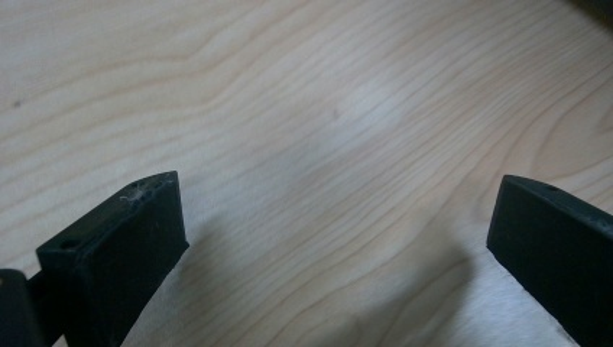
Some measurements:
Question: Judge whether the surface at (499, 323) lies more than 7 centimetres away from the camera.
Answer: Yes.

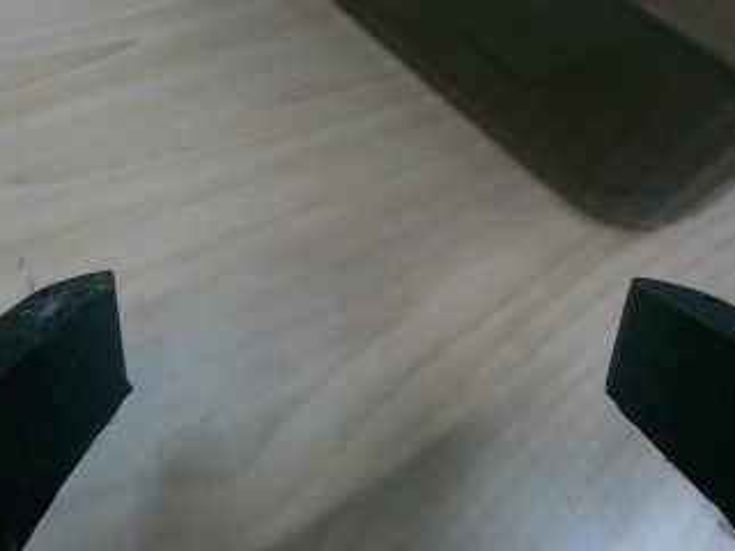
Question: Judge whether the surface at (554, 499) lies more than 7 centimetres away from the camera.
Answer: Yes.

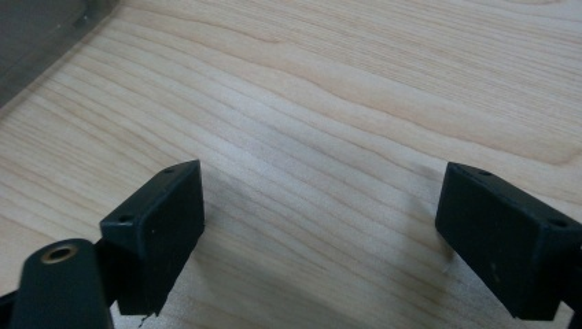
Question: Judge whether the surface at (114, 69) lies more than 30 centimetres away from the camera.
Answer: No.

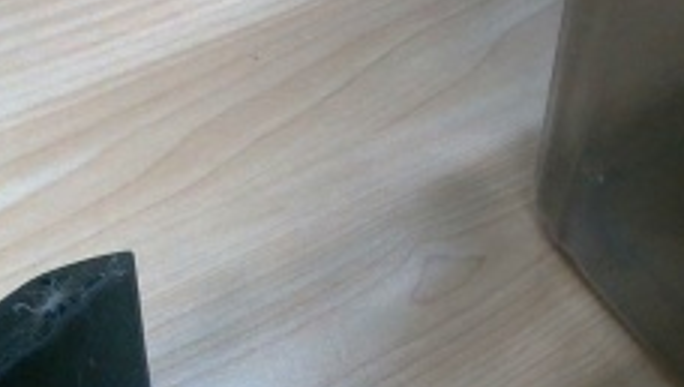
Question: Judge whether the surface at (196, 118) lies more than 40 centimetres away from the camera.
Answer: No.

